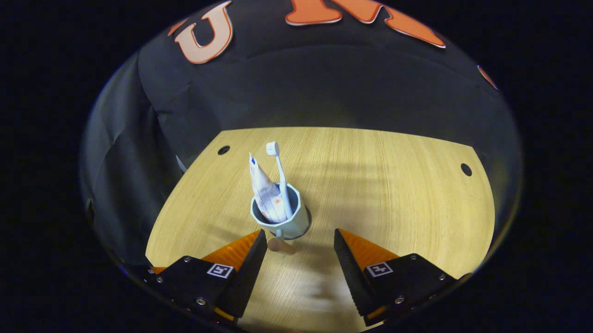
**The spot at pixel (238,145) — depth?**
0.581 metres

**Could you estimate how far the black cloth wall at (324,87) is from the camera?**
0.387 metres

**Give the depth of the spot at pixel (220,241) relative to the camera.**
0.304 metres

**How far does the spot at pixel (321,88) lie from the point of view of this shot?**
0.393 metres

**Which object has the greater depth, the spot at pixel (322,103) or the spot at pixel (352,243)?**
the spot at pixel (322,103)

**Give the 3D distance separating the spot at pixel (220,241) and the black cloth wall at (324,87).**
0.573 metres

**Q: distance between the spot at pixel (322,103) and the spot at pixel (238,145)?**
0.378 metres

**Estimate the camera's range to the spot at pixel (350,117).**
0.464 metres

